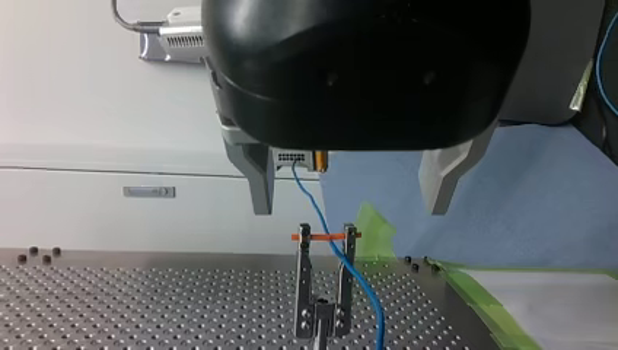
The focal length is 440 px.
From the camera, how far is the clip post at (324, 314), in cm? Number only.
24.1
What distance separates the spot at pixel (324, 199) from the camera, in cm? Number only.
101.6
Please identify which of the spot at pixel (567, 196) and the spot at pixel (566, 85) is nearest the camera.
spot at pixel (567, 196)
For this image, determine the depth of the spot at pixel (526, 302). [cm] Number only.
55.3
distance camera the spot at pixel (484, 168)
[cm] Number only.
101.1
